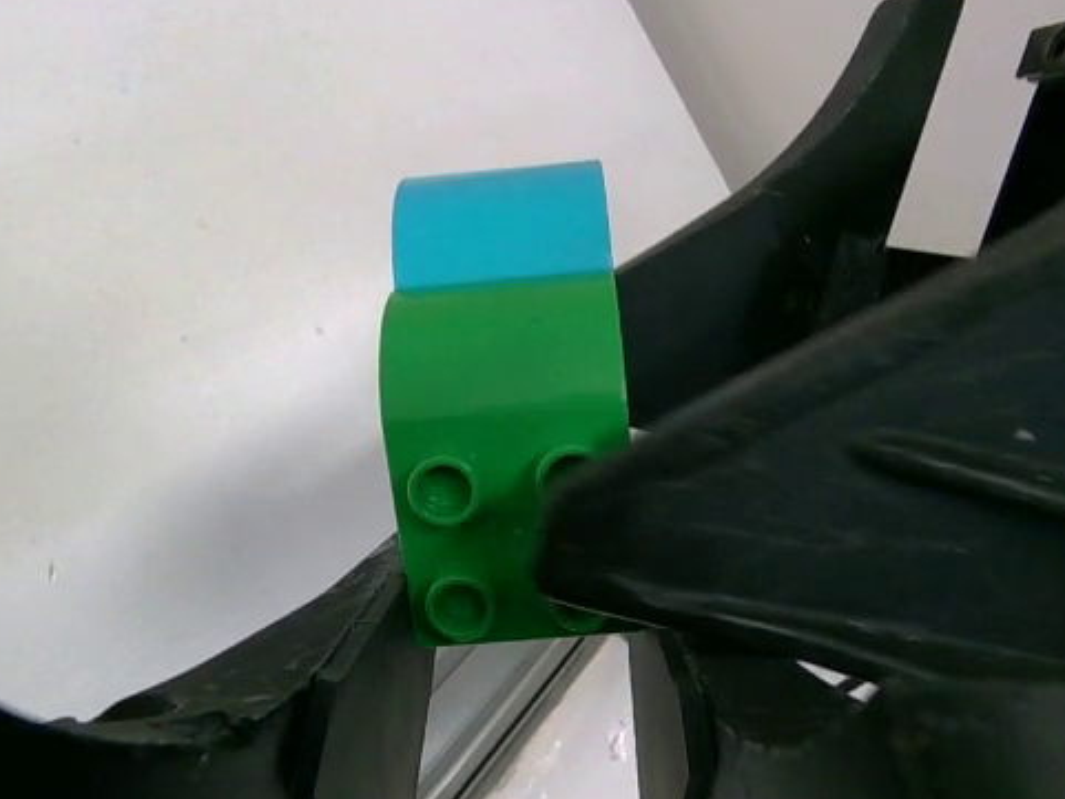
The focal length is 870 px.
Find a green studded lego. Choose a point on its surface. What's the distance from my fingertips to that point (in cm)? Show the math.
Where the fingertips would meet: pixel (531, 557), depth ~ 14.9 cm
Green studded lego: pixel (501, 430), depth ~ 11.0 cm
Forward = object depth - fingertip depth = 11.0 - 14.9 = -3.9 cm
Right of the fingertips ~ -0.2 cm
Down from the fingertips ~ -2.0 cm
Straight-line distance = sqrt(forward**2 + right**2 + down**2) = sqrt((-3.9)**2 + (-0.2)**2 + (-2.0)**2) = 4.4 cm
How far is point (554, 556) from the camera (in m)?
0.09
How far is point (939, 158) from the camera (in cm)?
62.7
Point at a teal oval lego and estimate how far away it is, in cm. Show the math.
Location: (501, 224)
Edge pixels: (393, 236), (607, 215)
Apparent span = sqrt((607 - 393)**2 + (236 - 215)**2) = 215 px
Real span ~ 3.1 cm
Depth = focal length * real span / apparent span = 870 * 3.1 / 215 = 12.5 cm
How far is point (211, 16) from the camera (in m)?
0.38
